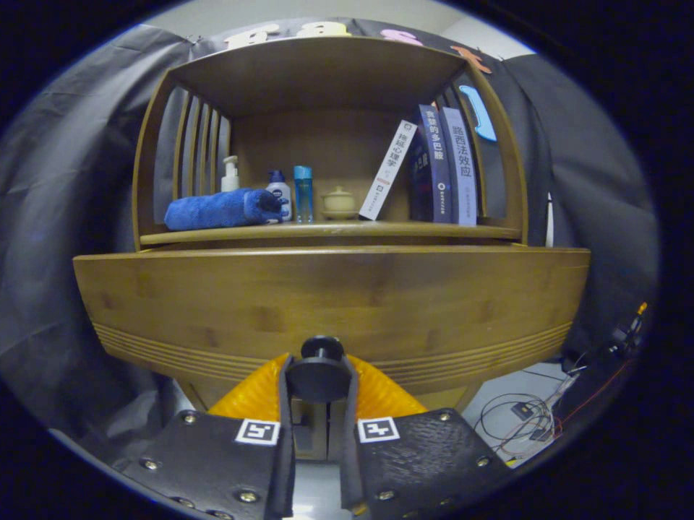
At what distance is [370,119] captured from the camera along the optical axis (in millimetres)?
627

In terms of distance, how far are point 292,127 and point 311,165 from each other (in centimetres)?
16.9

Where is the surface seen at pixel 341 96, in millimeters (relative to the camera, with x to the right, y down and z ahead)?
(3, -502, 486)

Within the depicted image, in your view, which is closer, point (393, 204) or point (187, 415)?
point (187, 415)

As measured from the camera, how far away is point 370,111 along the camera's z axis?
58.6 cm

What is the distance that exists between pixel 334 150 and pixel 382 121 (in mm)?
200

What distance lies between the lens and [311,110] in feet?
1.87

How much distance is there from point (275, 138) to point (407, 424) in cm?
79.5

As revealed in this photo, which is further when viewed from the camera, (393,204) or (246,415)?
(393,204)

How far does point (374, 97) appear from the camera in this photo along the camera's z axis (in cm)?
49.2

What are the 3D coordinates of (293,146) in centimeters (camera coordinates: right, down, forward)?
(-15.2, -40.4, 63.7)

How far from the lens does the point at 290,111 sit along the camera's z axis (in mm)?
562

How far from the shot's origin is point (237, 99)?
426 millimetres

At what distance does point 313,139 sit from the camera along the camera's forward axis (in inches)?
25.04

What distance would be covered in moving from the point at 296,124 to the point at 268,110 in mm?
110

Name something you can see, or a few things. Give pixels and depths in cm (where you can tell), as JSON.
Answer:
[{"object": "tabletop", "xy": [328, 232]}, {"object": "drawer knob", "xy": [321, 372], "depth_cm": 10.6}]

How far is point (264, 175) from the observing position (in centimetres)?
65.1
